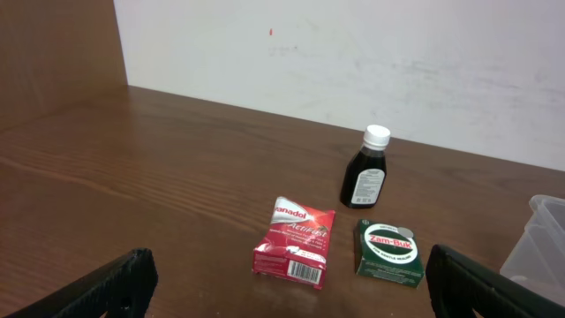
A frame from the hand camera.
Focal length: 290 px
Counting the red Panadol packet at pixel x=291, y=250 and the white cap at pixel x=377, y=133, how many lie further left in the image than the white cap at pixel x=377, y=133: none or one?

one

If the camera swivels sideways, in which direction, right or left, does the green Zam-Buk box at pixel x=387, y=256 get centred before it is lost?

right

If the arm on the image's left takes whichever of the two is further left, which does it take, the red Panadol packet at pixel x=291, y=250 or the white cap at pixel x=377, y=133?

the red Panadol packet

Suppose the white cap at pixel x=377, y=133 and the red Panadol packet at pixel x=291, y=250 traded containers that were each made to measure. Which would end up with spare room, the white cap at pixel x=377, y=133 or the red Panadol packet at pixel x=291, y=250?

the white cap

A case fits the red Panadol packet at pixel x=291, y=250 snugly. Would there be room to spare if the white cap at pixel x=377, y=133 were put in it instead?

yes

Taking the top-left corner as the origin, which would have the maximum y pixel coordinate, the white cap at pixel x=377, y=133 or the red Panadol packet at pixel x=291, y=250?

the red Panadol packet

